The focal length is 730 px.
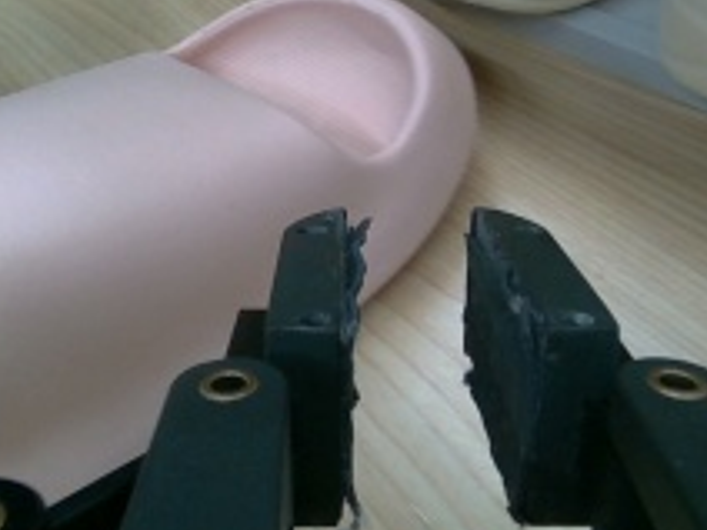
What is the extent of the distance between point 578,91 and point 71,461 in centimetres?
16.4

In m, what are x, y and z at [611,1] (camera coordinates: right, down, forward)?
(0.075, -0.076, 0.206)

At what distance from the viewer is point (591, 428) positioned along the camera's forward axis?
7.8 cm

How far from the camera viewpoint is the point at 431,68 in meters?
0.170

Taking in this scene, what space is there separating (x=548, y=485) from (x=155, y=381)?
10.5 cm

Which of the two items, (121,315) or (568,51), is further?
(568,51)

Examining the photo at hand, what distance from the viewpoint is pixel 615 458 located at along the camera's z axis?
0.077 m

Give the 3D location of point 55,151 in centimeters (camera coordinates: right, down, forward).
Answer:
(-6.1, -2.3, 14.6)

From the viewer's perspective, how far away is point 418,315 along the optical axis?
18.6 cm

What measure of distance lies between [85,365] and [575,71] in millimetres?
157

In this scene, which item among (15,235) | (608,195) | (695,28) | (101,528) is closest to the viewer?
(101,528)

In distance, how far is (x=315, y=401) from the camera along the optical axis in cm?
7.7

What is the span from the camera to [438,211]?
186 millimetres

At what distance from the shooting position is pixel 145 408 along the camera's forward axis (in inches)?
6.49

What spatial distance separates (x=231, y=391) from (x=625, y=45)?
16.9 centimetres

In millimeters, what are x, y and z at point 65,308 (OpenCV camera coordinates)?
(-55, 8, 138)

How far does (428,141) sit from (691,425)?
11.7 cm

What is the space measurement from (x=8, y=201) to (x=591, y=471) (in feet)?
0.367

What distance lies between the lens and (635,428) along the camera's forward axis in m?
0.068

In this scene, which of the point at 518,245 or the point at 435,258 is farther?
the point at 435,258

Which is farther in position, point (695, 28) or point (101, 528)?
point (695, 28)

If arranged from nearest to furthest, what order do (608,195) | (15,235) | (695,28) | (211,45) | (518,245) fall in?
1. (518,245)
2. (15,235)
3. (695,28)
4. (608,195)
5. (211,45)

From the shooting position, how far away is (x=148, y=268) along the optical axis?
145mm
